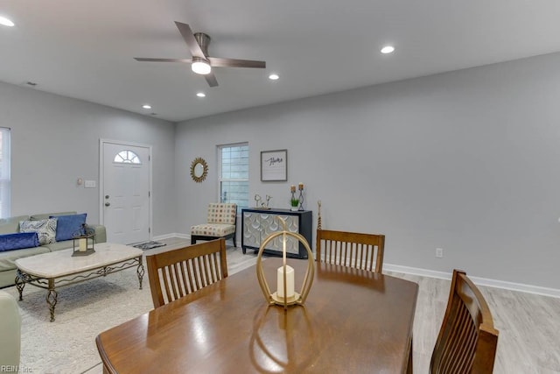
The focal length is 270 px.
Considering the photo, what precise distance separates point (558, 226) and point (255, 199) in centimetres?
410

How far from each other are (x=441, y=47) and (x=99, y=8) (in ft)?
10.7

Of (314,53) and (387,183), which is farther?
(387,183)

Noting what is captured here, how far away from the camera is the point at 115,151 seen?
5.09 m

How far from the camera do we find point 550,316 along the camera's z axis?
2514mm

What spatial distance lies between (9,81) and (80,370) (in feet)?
13.8

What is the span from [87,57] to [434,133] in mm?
4309

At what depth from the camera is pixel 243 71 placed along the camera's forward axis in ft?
11.3

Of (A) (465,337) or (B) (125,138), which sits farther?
(B) (125,138)

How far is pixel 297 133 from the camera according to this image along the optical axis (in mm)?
4602

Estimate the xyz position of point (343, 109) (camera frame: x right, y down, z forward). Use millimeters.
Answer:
(982, -1205, 4180)

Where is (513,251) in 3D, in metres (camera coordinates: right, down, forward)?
(2.71, 0.75, 3.14)

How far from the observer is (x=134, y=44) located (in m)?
2.80

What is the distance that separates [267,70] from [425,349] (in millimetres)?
3282

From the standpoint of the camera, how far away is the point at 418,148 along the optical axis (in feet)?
12.0

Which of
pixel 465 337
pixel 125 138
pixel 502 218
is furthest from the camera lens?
pixel 125 138

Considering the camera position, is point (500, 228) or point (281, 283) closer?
point (281, 283)

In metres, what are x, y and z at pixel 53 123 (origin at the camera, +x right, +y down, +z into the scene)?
(-3.61, -1.00, 4.31)

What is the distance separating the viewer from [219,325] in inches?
37.7

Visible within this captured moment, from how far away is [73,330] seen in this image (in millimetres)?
2266

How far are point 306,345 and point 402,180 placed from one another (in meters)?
3.38

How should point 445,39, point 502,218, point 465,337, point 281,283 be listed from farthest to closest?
point 502,218
point 445,39
point 281,283
point 465,337

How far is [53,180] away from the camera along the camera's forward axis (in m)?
4.32
